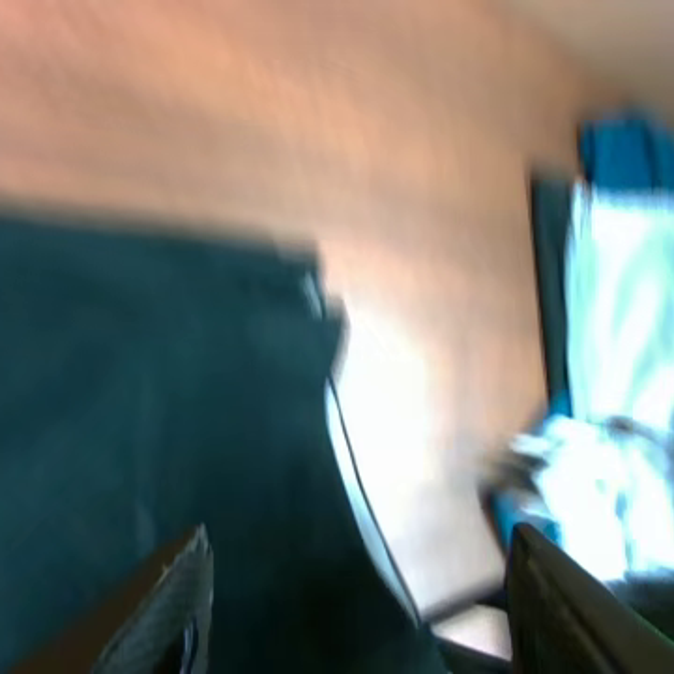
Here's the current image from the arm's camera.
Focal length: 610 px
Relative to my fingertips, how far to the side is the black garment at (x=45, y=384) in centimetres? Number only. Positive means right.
-12.8
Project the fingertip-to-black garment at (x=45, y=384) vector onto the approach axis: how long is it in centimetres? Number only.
13.9
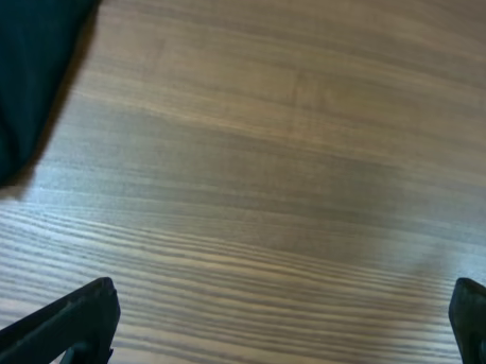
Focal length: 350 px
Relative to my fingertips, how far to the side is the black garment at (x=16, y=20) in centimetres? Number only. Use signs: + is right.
-26.8
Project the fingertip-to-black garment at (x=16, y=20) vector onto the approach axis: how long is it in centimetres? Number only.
29.8
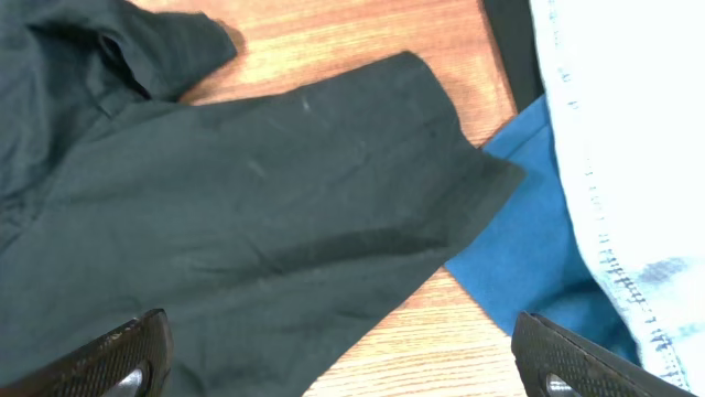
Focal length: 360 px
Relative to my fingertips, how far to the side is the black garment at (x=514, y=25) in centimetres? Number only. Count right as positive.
13.0
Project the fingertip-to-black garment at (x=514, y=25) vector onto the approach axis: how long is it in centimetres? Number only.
24.1
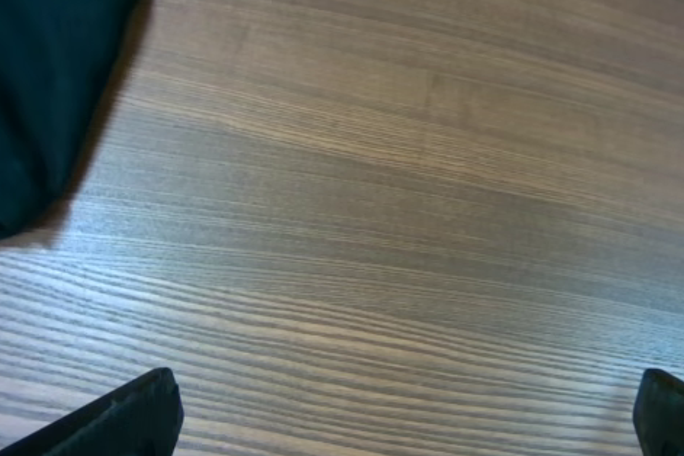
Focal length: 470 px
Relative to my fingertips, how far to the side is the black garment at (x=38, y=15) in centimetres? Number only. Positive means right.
-26.4
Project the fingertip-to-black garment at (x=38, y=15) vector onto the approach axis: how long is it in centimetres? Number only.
28.9
